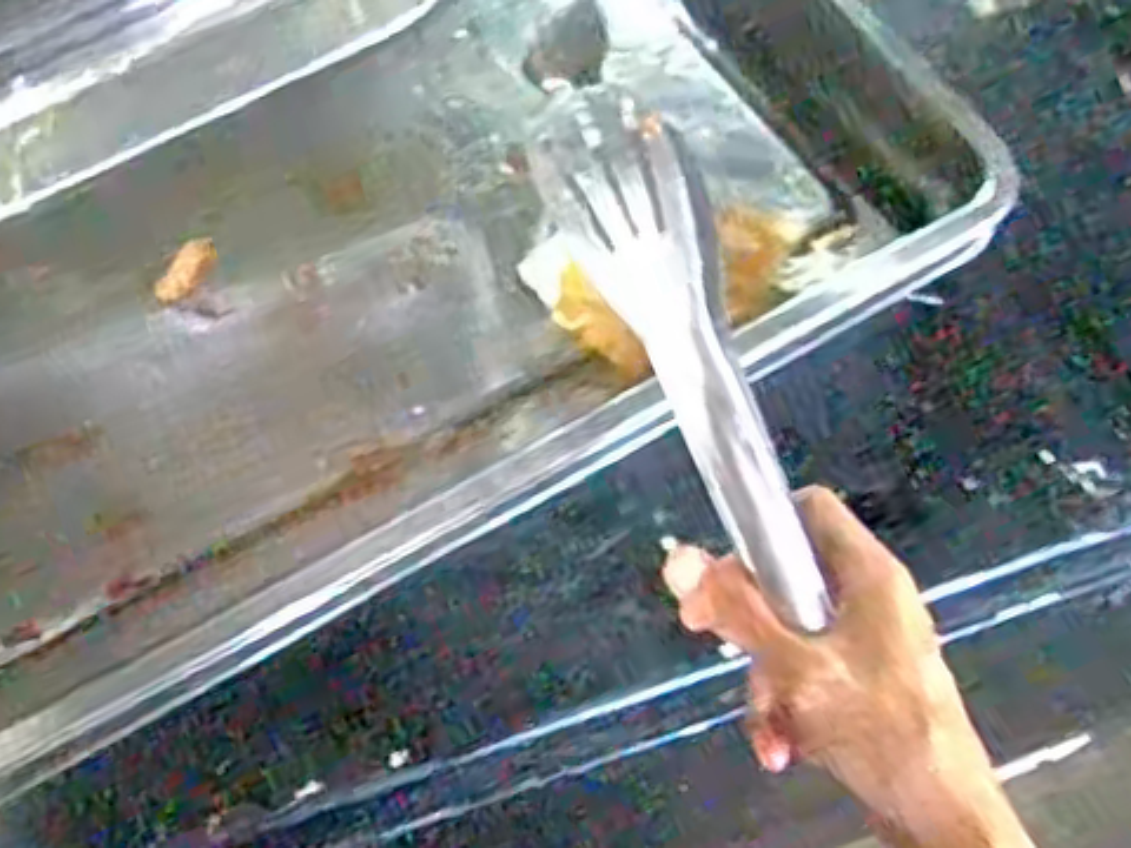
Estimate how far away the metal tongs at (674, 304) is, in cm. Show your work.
Opposite edges: (545, 106), (831, 617)
Actual size: about 18.7 cm
Apparent size = sqrt((831 - 545)^2 + (617 - 106)^2) = 586 px
Focal length: about 1330 px
Distance = focal length * actual size / apparent size = 1330 * 18.7 / 586 = 42.4 cm
